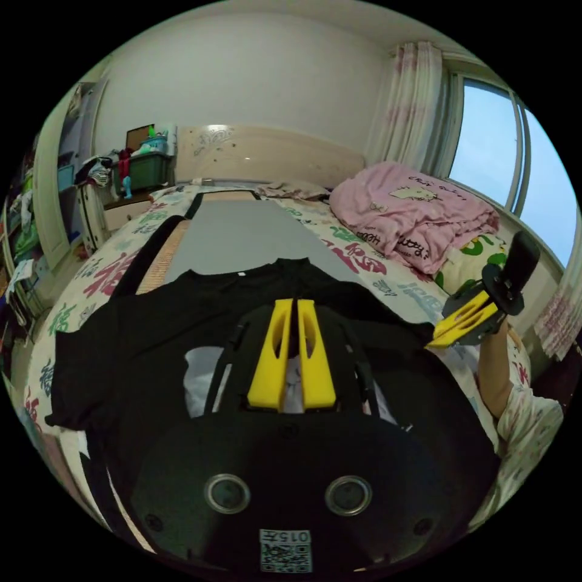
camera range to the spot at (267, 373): 7.0 centimetres
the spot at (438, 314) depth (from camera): 36.6 centimetres
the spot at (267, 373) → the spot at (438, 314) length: 50.5 centimetres
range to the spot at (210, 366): 18.4 centimetres
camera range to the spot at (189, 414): 13.6 centimetres
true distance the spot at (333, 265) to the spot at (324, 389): 39.6 centimetres
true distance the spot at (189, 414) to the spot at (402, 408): 25.7 centimetres
